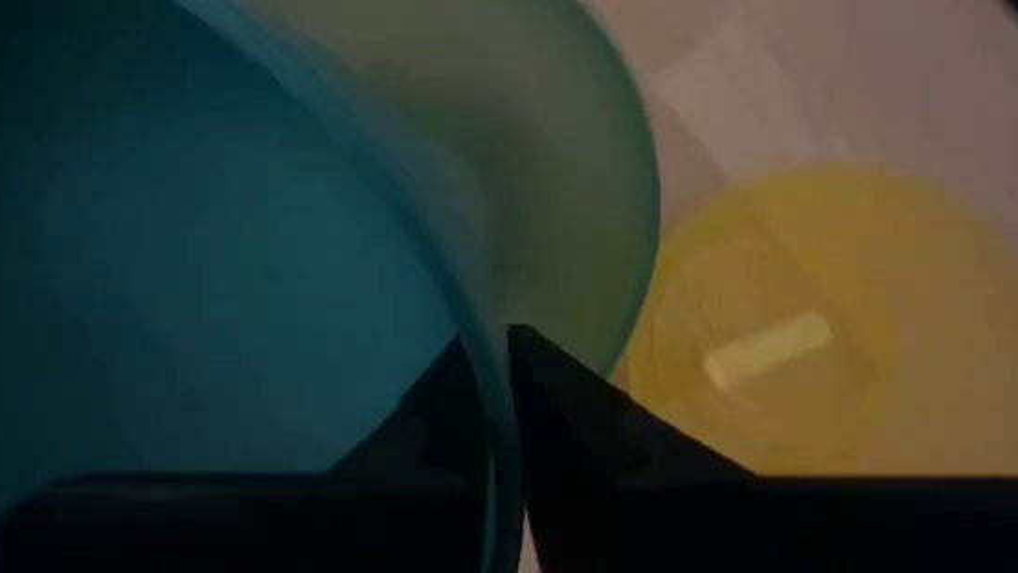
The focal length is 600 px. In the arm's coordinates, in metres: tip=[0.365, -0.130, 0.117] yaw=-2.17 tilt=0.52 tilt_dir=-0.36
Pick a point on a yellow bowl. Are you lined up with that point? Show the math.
Yellow bowl: pixel (785, 325)
Spot straight below the gripper: (518, 345)
Offset right in the picture ≈ 0.098 m
Offset up in the picture ≈ 0.007 m
Picture right, in the arm's axes = (cos(yaw), sin(yaw)) = (cos(-2.17), sin(-2.17)) = (-0.564, -0.826)
Picture up, in the arm's axes = (-sin(yaw), cos(yaw)) = (0.826, -0.564)
Move = offset right × picture right + offset up × picture up = 0.098 × (-0.564, -0.826) + 0.007 × (0.826, -0.564) = (-0.049, -0.085) m
Target = tip + move = (0.365, -0.130) + (-0.049, -0.085) = (0.316, -0.215) m
Length of the move = √((-0.049)² + (-0.085)²) = 0.098 m
Lined up (within 0.02 m)? 0.098 ≥ 0.02, so no
